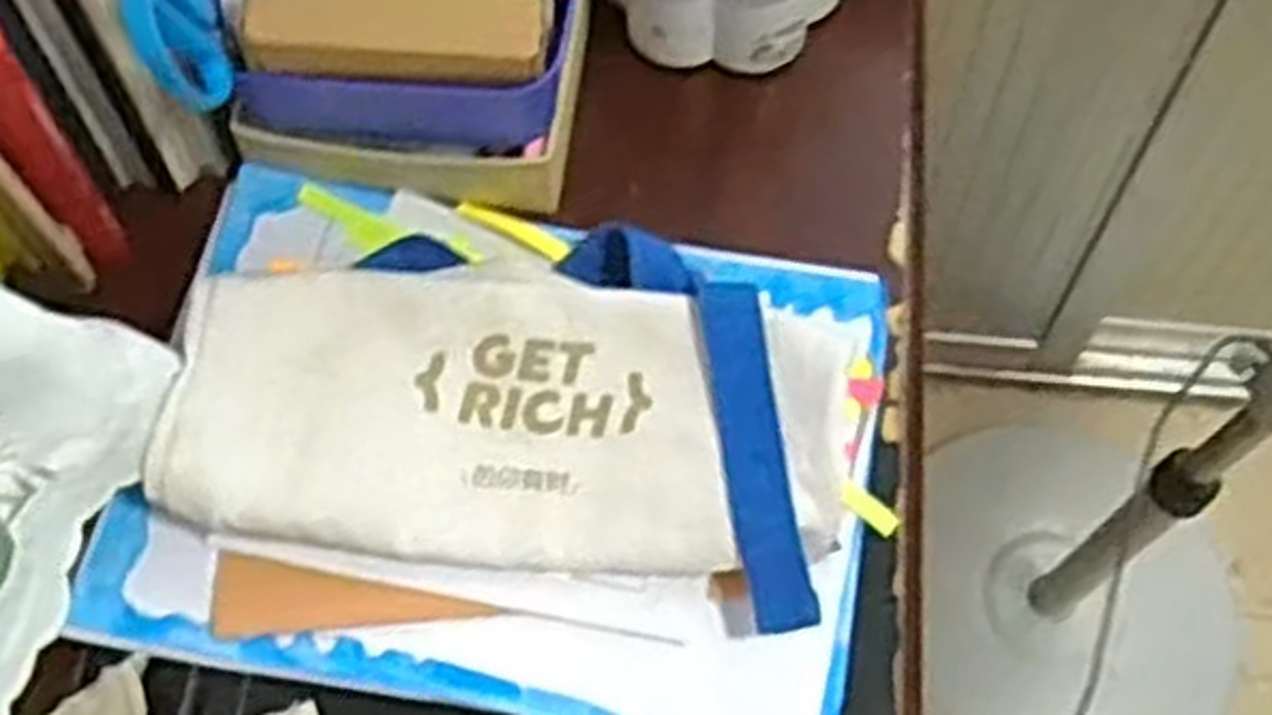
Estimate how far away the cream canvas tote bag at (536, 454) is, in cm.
71.9
